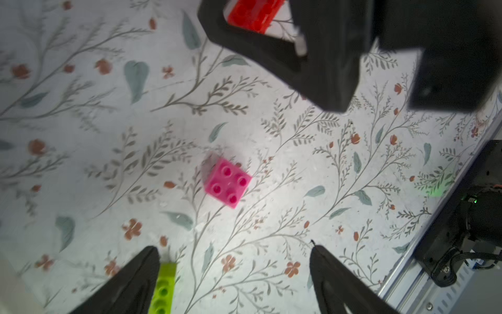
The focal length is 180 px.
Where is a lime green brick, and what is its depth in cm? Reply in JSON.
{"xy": [162, 288], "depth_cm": 14.1}
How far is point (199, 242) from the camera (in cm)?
16.2
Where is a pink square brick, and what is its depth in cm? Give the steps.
Pixel: (228, 182)
Endpoints: (209, 172), (244, 193)
Span in pixels = sqrt((244 - 209)**2 + (193 - 172)**2) = 41 px
True span ~ 3.5 cm
Distance = focal length * true span / span in pixels = 180 * 3.5 / 41 = 15.4 cm
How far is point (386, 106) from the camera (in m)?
0.21
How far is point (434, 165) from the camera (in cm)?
22.6
